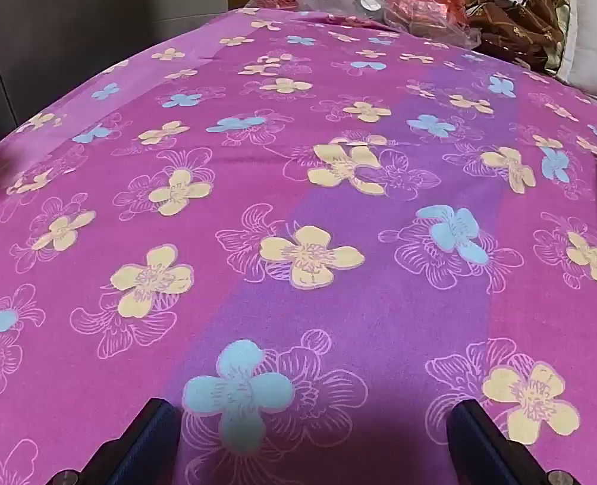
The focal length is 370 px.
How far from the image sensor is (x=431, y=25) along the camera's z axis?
2.021 ft

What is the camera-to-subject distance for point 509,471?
6.3 cm

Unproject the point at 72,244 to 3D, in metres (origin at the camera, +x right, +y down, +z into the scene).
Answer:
(-0.127, -0.004, 0.178)

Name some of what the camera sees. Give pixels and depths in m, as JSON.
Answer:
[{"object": "pink flowered bedsheet", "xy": [302, 190], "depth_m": 0.200}]

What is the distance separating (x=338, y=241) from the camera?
0.17 metres

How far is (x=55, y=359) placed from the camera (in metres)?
0.13

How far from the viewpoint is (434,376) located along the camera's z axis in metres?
0.12

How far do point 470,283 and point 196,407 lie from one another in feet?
0.41

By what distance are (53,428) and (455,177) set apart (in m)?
0.24

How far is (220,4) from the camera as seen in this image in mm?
1133

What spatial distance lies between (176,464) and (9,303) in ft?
0.44

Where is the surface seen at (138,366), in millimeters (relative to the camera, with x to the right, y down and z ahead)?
(-62, 45, 125)

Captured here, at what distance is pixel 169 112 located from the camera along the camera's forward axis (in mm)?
298

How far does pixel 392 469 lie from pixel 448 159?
193mm

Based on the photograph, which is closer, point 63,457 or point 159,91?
point 63,457

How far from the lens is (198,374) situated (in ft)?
0.40

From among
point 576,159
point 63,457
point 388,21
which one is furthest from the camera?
point 388,21

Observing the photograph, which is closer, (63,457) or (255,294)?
(63,457)
